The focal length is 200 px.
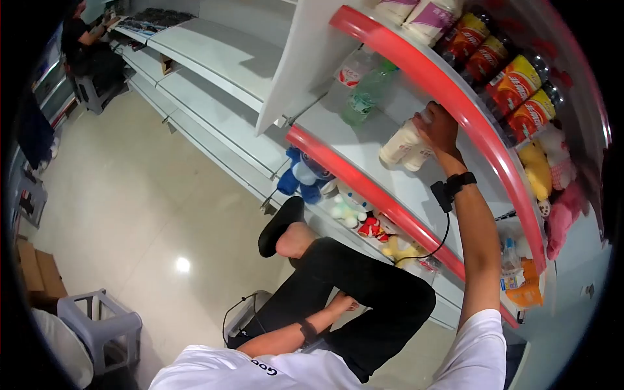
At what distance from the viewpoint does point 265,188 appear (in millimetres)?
992

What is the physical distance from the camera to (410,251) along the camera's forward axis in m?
0.66

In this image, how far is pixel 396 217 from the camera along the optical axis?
0.51 metres

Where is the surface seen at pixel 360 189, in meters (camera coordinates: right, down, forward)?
(0.124, -0.012, 0.503)

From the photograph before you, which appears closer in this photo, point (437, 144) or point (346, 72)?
point (437, 144)

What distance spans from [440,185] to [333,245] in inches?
14.10

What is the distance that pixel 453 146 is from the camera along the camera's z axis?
0.34m

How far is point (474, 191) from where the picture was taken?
28.7 cm

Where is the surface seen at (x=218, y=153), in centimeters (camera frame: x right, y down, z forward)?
(-49.2, -21.5, 95.2)

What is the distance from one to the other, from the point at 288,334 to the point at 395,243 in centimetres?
52.7

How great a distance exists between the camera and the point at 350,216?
2.302 feet

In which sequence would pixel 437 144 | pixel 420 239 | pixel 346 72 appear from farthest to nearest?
pixel 420 239 > pixel 346 72 > pixel 437 144

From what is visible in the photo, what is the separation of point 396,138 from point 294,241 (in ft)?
1.23

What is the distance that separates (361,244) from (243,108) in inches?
30.12

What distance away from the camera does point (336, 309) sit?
0.46m

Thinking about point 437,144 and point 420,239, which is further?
point 420,239

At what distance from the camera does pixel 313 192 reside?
0.74 meters

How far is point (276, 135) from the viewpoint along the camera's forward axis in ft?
2.52

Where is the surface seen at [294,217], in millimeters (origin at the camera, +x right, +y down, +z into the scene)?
(-57, 73, 633)

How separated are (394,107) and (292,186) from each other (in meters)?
0.47

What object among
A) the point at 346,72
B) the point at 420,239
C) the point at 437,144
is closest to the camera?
the point at 437,144

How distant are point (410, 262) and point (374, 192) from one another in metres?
0.47
